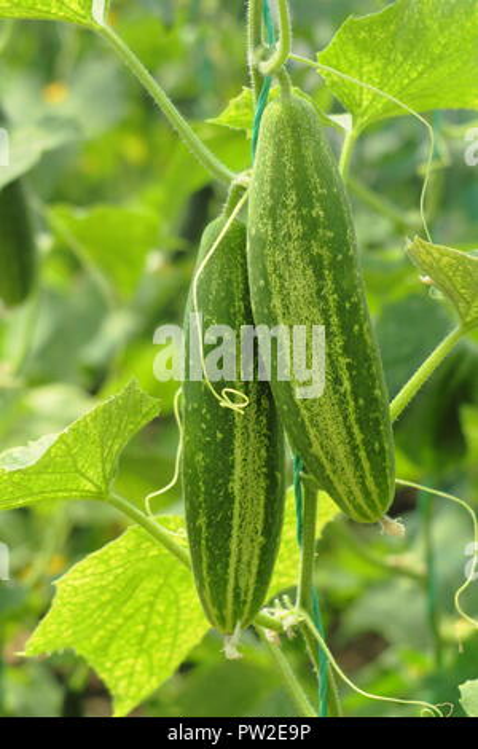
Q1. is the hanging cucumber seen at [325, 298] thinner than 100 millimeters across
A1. Yes.

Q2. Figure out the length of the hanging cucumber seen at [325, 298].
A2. 183 millimeters.

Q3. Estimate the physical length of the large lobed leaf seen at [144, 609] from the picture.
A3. 177 millimeters.

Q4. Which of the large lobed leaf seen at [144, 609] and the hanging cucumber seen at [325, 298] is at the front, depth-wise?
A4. The hanging cucumber.

